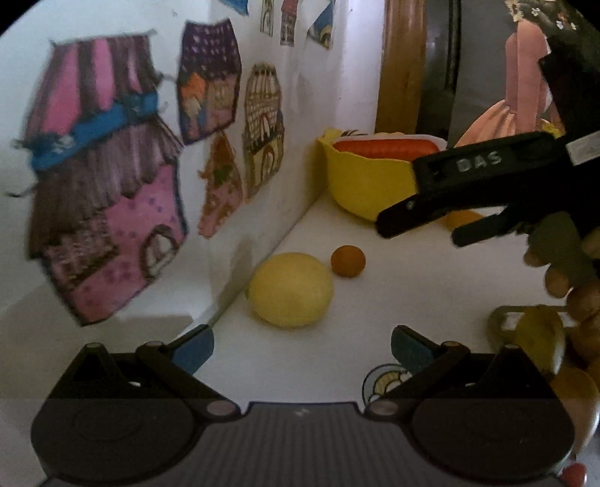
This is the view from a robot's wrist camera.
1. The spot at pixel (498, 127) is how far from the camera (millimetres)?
550
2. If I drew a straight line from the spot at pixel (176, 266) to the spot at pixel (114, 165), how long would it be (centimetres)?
6.5
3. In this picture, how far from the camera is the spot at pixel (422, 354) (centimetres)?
10.3
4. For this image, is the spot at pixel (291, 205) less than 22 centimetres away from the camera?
No
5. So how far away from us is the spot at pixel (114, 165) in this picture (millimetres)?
84
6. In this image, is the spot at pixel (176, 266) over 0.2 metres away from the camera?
No
